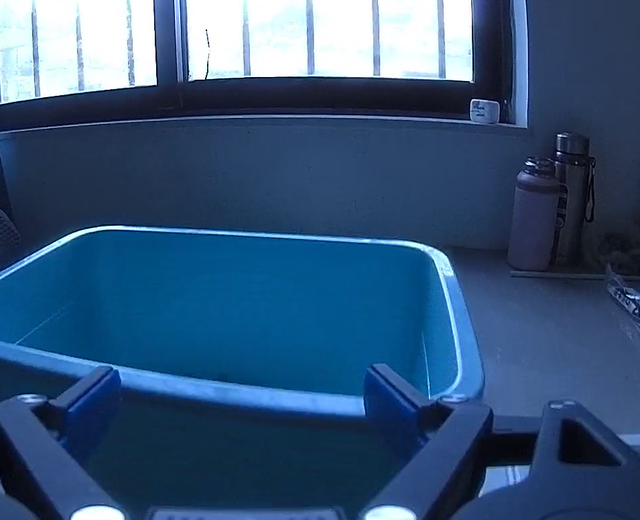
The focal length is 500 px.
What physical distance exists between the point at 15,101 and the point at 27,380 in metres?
1.123

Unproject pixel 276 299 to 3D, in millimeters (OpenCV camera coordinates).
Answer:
(-35, 32, 405)

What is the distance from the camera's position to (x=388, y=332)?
1.285ft

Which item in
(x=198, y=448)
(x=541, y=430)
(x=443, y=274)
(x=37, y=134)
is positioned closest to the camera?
(x=541, y=430)

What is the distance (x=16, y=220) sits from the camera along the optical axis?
1.017 m

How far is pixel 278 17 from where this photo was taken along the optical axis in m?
0.990

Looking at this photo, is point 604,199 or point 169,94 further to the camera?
point 169,94

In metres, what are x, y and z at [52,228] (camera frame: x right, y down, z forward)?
(-0.603, -0.071, 1.015)

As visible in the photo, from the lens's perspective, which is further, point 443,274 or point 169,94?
point 169,94

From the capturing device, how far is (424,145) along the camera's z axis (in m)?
0.883

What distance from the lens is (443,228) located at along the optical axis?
92.4cm

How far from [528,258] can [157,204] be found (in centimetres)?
72.2

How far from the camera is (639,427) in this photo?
1.360 ft

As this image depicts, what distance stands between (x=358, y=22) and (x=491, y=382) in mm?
803

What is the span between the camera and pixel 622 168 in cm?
82.7

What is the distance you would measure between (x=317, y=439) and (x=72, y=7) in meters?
1.199

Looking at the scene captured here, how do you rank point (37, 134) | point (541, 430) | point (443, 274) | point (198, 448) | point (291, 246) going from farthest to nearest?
point (37, 134)
point (291, 246)
point (443, 274)
point (198, 448)
point (541, 430)

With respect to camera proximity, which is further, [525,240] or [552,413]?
[525,240]

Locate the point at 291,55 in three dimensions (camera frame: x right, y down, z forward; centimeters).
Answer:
(-5.2, -44.4, 102.1)

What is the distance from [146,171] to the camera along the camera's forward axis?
959mm

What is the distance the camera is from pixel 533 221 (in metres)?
0.792

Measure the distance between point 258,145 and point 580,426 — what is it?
89.3cm

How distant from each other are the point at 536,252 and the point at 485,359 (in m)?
0.337
